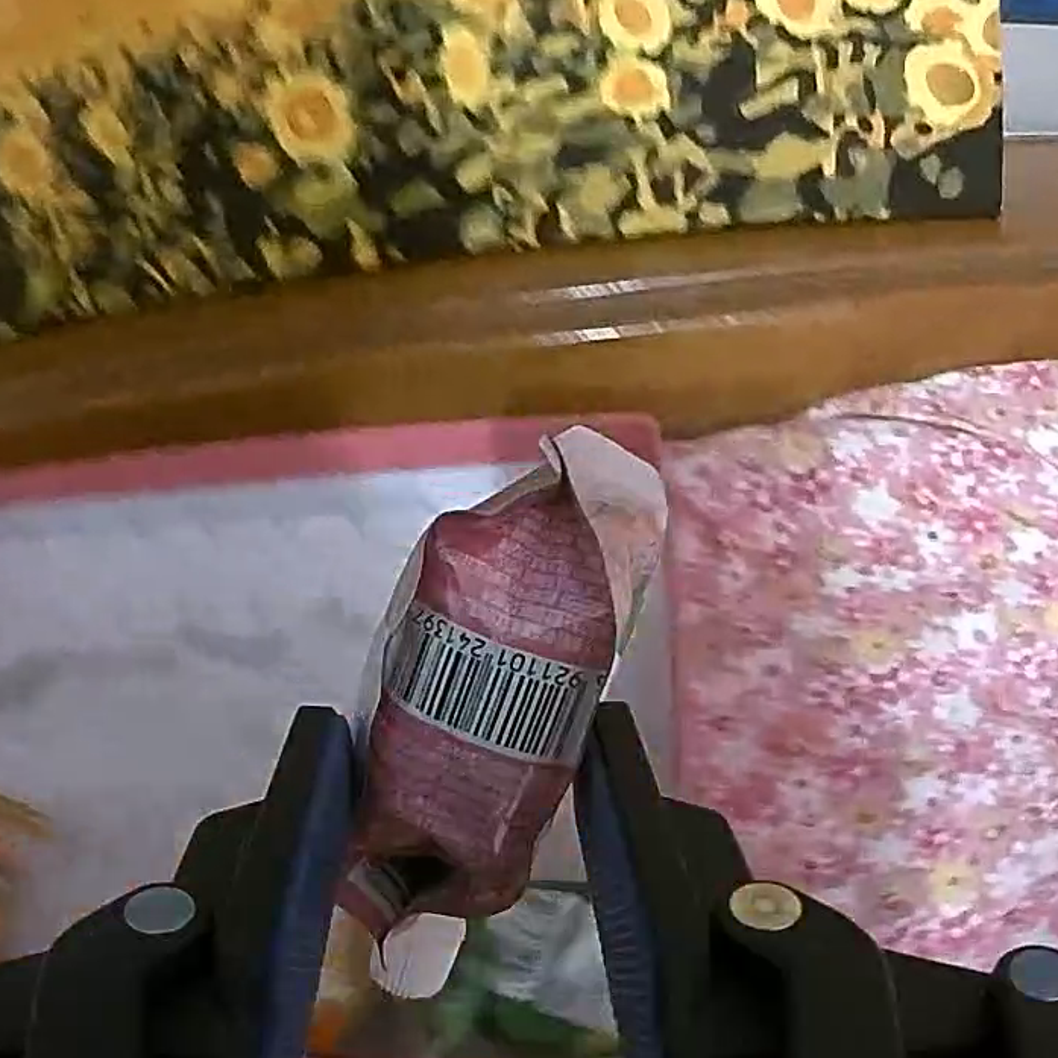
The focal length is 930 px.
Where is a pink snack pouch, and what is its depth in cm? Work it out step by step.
Location: (504, 633)
Edges: (374, 643), (587, 730)
Apparent span = √((587 - 374)² + (730 - 643)²) = 230 px
Physical span ≈ 2.8 cm
Depth = focal length × physical span / apparent span = 930 × 2.8 / 230 = 11.3 cm
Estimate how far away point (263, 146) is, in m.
0.28
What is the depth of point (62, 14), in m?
0.26
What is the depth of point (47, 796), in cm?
25.4
